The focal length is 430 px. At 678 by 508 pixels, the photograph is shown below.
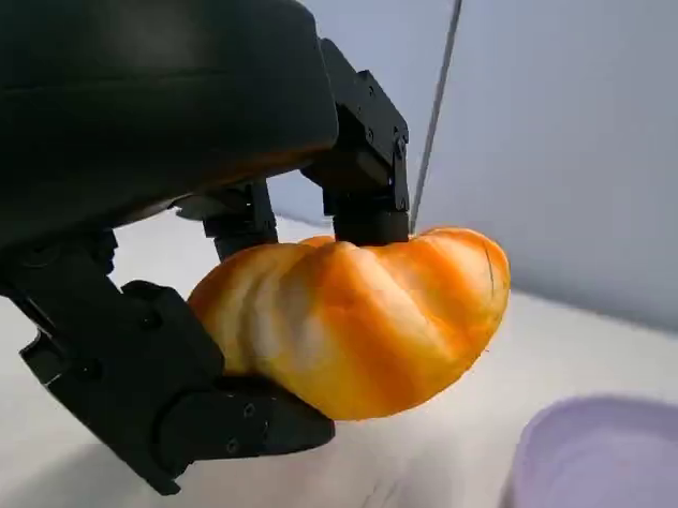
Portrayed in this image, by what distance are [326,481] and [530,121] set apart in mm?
347

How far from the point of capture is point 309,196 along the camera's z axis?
0.515 meters

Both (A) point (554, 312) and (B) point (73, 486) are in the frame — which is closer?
(B) point (73, 486)

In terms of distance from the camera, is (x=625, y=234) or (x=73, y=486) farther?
(x=625, y=234)

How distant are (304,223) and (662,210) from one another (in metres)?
0.366

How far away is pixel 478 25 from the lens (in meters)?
0.368

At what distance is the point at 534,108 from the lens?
1.223ft

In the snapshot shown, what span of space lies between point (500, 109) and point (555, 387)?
9.85 inches

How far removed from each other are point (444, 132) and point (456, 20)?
0.318ft

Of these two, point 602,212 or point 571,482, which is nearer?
point 571,482

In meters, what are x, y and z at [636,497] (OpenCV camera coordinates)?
(0.123, 0.101, 0.170)

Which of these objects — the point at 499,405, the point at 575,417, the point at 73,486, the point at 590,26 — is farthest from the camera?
the point at 590,26

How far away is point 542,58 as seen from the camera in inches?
14.14

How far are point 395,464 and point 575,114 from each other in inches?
13.15

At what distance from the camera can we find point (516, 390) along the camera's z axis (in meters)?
0.248

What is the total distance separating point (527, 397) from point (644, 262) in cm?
22.6

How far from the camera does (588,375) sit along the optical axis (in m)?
0.280

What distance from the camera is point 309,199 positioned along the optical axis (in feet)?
1.694

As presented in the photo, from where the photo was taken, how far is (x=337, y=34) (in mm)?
418

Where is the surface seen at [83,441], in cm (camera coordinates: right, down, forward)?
(-10.0, 7.4, 16.4)

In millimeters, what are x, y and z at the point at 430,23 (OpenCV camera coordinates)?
(83, -211, 382)

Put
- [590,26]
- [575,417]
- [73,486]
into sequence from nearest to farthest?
[73,486]
[575,417]
[590,26]

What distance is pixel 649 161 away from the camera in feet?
1.153
